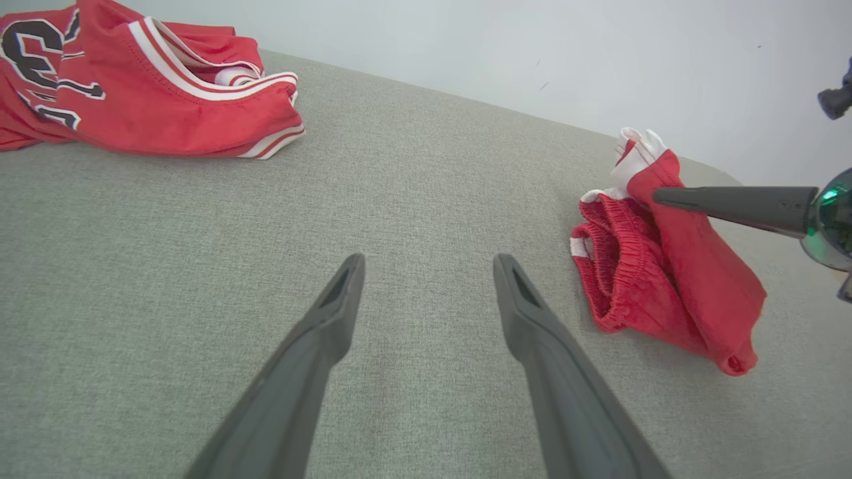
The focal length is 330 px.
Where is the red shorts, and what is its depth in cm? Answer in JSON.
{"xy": [665, 279], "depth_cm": 21.4}
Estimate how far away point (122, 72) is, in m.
0.20
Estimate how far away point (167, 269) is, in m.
0.18
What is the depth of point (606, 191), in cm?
25.6
